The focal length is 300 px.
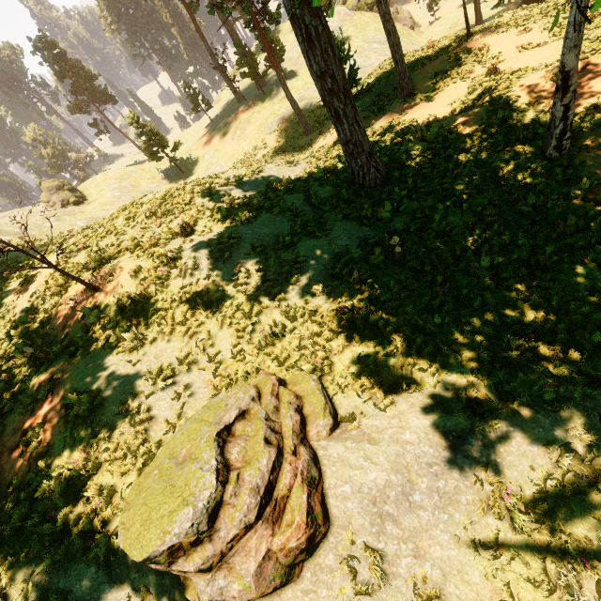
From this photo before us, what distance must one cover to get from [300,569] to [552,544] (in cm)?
379

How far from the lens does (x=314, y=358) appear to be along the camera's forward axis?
23.2 ft

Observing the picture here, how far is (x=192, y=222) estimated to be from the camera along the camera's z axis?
39.1 ft

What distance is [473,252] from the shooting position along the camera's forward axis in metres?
7.74

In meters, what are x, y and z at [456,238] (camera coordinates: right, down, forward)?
(4.42, -1.77, 8.50)

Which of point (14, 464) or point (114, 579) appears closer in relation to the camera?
point (114, 579)

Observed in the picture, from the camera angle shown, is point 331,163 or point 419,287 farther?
point 331,163

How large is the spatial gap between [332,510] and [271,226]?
854 cm

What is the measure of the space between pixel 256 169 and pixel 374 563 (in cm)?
1471

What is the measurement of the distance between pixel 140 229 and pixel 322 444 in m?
11.5

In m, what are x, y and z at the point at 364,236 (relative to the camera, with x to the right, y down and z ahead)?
(2.06, -2.06, 9.61)

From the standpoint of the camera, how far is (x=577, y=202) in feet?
26.2

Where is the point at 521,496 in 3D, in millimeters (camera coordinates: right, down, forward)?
(3642, 3225, 4949)

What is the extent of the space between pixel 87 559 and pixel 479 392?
7.52 meters

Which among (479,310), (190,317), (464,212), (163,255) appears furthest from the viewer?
(163,255)

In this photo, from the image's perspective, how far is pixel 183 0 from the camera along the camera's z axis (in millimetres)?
36062

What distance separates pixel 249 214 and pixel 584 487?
1105 cm

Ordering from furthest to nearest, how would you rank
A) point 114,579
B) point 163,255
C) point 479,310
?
point 163,255 > point 479,310 > point 114,579

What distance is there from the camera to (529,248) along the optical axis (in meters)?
7.37

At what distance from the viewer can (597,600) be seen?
13.7ft

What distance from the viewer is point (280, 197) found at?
1169cm

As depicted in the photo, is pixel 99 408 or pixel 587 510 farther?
pixel 99 408

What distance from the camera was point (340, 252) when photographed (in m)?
9.34
